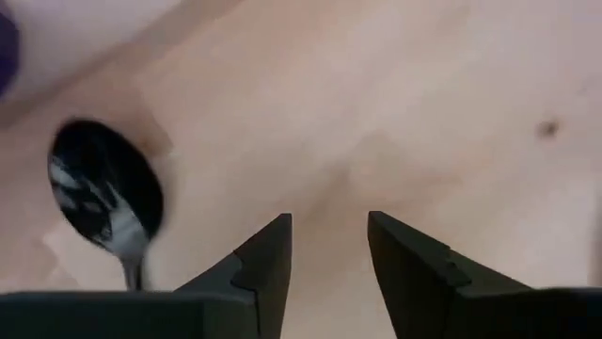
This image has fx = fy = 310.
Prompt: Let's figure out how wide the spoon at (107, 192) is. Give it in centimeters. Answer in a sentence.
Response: A gripper closing on the spoon at (107, 192) needs an opening of about 5.2 cm.

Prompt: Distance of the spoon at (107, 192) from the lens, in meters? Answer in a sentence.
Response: In this image, the depth of the spoon at (107, 192) is roughly 0.114 m.

